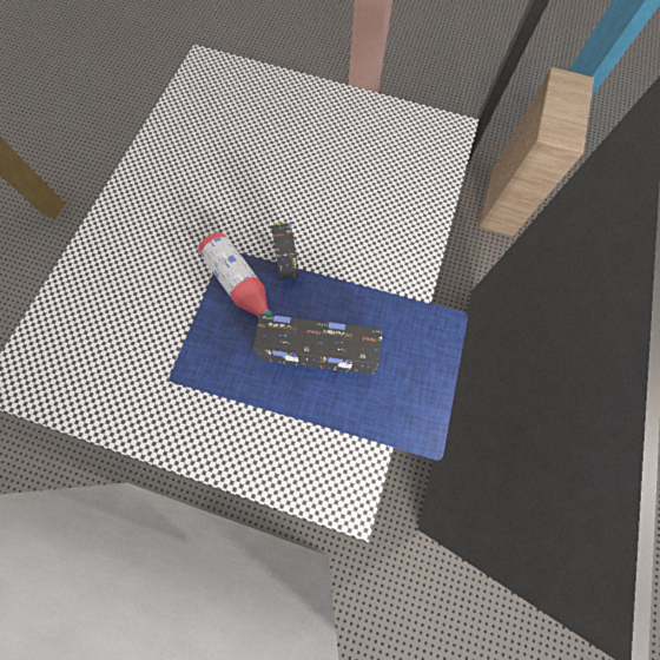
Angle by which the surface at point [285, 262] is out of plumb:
0°
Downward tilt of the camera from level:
71°
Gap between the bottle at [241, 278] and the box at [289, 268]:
44 millimeters
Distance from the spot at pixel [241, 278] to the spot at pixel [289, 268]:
103 millimeters
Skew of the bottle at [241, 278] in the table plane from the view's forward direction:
41°
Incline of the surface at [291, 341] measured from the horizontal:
0°
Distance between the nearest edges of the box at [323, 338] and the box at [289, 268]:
116 millimeters
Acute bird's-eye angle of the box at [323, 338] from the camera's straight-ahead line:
87°
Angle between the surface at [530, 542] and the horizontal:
90°
